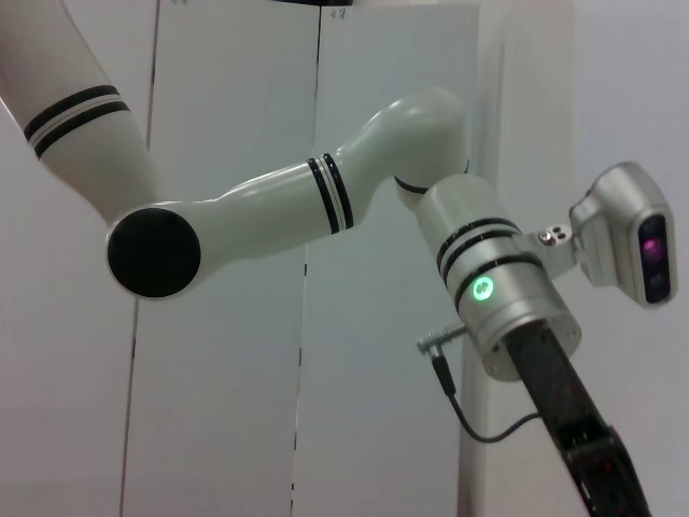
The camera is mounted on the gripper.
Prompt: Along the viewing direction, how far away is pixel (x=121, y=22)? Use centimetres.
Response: 167.4 centimetres

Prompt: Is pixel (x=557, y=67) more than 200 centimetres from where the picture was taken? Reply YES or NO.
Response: NO

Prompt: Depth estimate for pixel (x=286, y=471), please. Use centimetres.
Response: 161.2 centimetres

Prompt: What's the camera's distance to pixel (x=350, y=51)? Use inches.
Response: 66.9 inches

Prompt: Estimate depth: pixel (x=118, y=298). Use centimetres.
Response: 160.8 centimetres

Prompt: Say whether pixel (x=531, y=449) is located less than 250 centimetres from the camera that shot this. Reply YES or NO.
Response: YES

